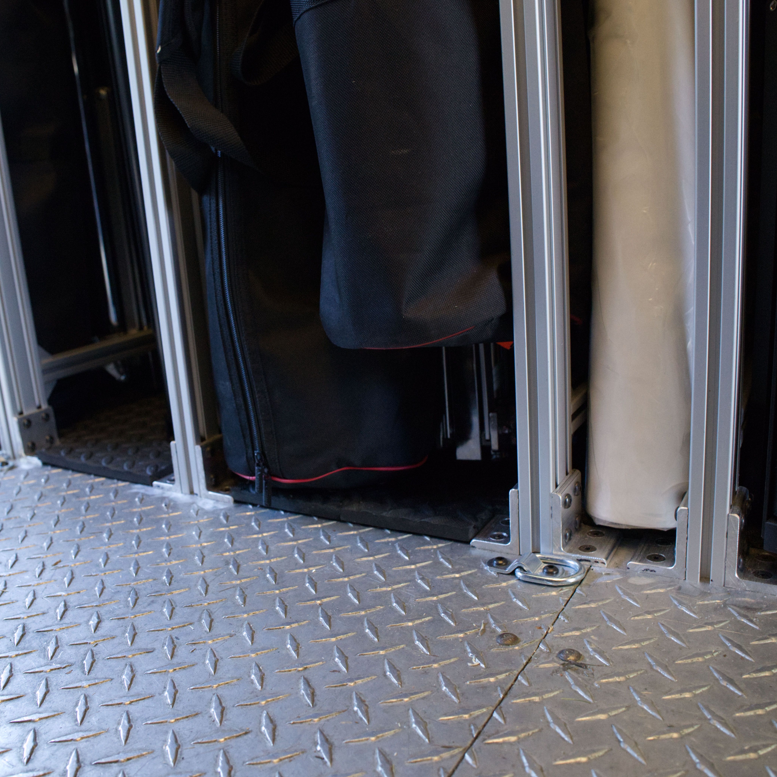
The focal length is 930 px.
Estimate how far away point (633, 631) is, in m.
0.644
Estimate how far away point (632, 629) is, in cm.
64.7
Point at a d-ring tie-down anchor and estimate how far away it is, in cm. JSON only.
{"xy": [540, 569], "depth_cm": 71.4}
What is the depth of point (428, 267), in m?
0.664
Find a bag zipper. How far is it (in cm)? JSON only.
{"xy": [229, 308], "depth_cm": 78.2}
